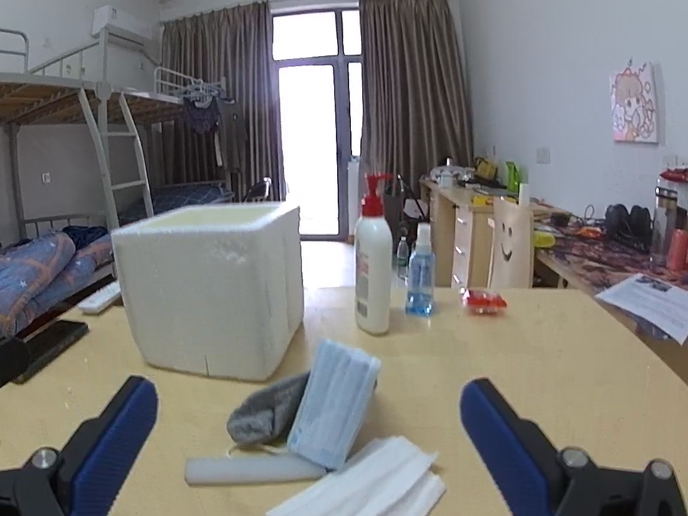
### Point to the white foam stick. If something is missing from the image, reply NOT_FOUND.
x=247, y=470

### At which pixel can you see a pump bottle, and how far away, in inches? If something is missing from the image, reply NOT_FOUND.
x=373, y=275, 17 in

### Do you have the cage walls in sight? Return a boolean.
false

